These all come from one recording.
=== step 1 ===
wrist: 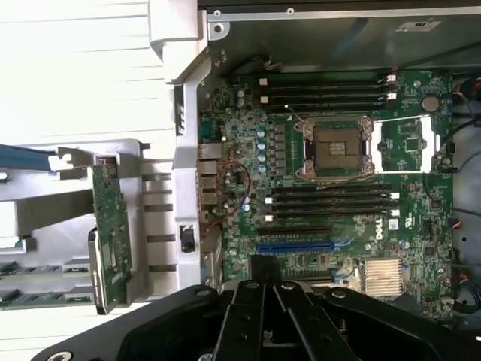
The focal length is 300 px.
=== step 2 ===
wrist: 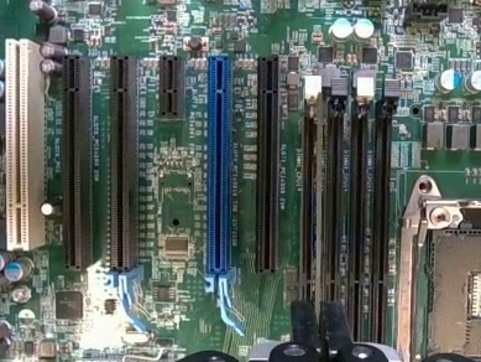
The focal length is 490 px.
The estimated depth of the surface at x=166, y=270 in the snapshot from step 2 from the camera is 218 mm.
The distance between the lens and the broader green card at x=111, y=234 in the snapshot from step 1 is 320 mm.
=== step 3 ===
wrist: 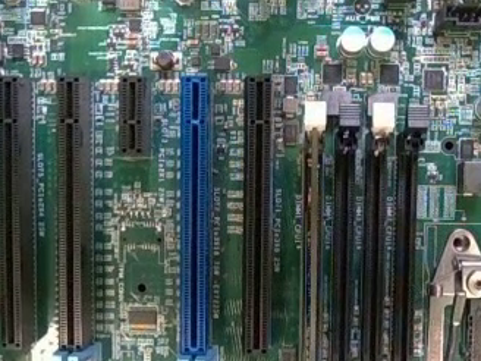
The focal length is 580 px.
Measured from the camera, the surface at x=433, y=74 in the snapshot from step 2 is 203 mm away.
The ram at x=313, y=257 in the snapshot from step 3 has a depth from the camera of 188 mm.
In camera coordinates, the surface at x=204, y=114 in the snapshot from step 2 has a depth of 213 mm.
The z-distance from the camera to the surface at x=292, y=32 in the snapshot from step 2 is 208 mm.
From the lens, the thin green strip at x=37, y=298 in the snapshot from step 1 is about 369 mm away.
